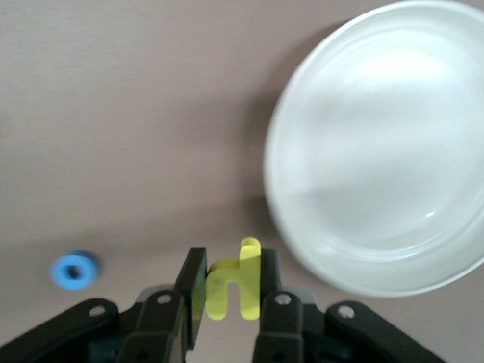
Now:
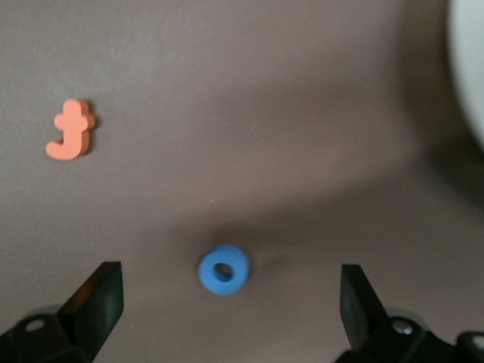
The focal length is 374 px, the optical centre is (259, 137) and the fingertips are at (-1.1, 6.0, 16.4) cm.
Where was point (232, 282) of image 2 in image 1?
[81, 280]
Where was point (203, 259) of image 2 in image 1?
[55, 261]
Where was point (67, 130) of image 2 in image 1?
out of view
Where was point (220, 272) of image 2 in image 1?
[70, 272]
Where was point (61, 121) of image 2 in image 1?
out of view
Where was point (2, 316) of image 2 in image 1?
out of view
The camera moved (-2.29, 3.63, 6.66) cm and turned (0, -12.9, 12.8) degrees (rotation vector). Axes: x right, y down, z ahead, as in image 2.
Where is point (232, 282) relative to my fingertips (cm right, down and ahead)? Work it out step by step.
In image 1: (81, 280)
Lens distortion: small, but the parallax is too slight for a reliable depth
Depth ≈ 19.4 cm
Right of the camera = (x − centre x) × depth ÷ focal length = (232 − 259) × 19.4 ÷ 374 = -1.4 cm
Down from the camera = (y − centre y) × depth ÷ focal length = (282 − 137) × 19.4 ÷ 374 = 7.5 cm
From the fingertips = (right, down, depth) − fingertips = (-1.4, 7.5, 19.4) − (-1.1, 6.0, 16.4) = (-0.3, 1.5, 3.0) cm
If I closed now, would that point be between the fingertips? no
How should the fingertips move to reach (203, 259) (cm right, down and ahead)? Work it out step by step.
In image 1: (55, 261)
Lens distortion: small, but the parallax is too slight for a reliable depth
Depth ≈ 19.9 cm
Right of the camera = (x − centre x) × depth ÷ focal length = (203 − 259) × 19.9 ÷ 374 = -3.0 cm
Down from the camera = (y − centre y) × depth ÷ focal length = (259 − 137) × 19.9 ÷ 374 = 6.5 cm
From the fingertips = (right, down, depth) − fingertips = (-3.0, 6.5, 19.9) − (-1.1, 6.0, 16.4) = (-1.9, 0.5, 3.5) cm
If I closed now, would that point be between the fingertips? no
